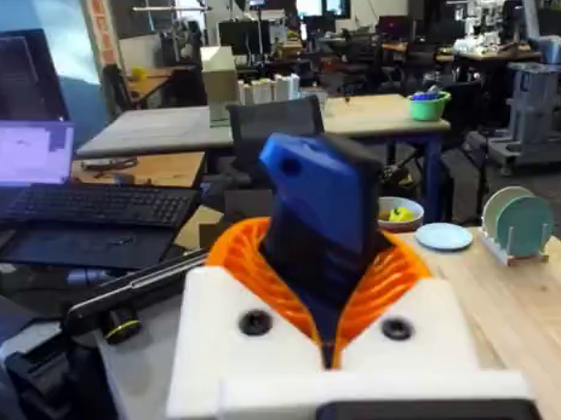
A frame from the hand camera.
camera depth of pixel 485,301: 0.70 meters
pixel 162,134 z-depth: 2.37 meters
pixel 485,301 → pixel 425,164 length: 1.78 meters
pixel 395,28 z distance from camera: 5.62 meters
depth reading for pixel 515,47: 4.08 meters
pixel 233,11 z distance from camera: 5.16 meters
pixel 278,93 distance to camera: 2.45 meters
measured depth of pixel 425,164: 2.37 meters
